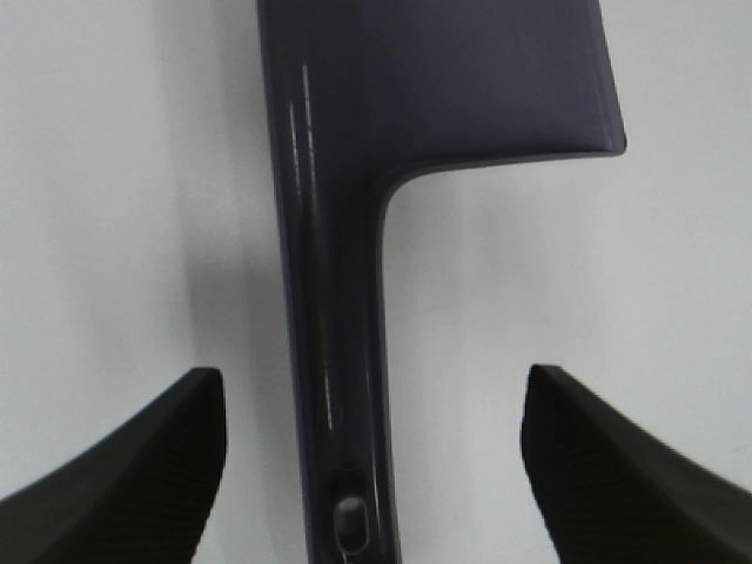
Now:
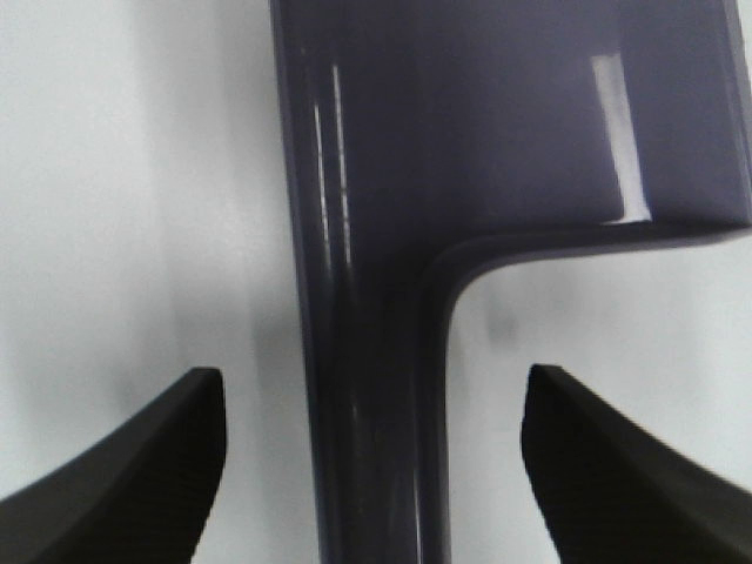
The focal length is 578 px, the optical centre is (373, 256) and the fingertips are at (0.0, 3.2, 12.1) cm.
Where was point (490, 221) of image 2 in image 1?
[416, 152]
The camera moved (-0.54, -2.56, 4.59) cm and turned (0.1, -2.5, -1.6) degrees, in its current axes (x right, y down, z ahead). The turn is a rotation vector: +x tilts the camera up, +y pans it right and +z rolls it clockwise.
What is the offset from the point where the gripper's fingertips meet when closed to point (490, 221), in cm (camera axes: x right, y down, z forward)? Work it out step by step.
Match in image 1: (416, 152)
Lens distortion: small
Corrected for the turn = (416, 152) rotated by (-0.1, 2.5, 1.6) degrees = (444, 154)
Parallax in y = 154 − 221 = -67 px
Pixels from centre = 154 − 256 = -102 px
Depth = (focal length × move down − pixels from centre × move ahead) / parallax = (578 × (-2.56) − (-102) × 4.59) / (-67) = (-1479.68 − (-468.18)) / (-67) = -1011.5 / (-67) = 15.1 cm
Right of the camera = (x − centre x) × depth / focal length = (490 − 373) × 15.1 / 578 = 3.1 cm
Down from the camera = (y − centre y) × depth / focal length = (221 − 256) × 15.1 / 578 = -0.9 cm
Offset = (right, down, depth) − fingertips = (3.1, -0.9, 15.1) − (0.0, 3.2, 12.1) = (3.1, -4.1, 3.0) cm
Between the fingers? no
